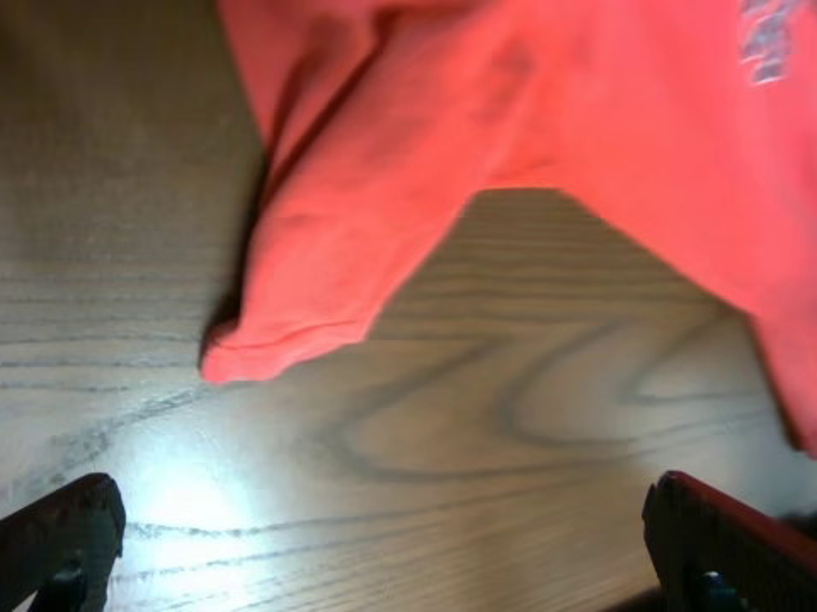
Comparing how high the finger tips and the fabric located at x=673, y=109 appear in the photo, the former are lower.
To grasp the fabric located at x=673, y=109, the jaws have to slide right.
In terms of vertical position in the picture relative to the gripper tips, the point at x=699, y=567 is further down.
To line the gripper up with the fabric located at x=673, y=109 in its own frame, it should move 0.155 m right and 0.038 m up.
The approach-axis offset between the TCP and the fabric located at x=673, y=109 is 0.243 m.
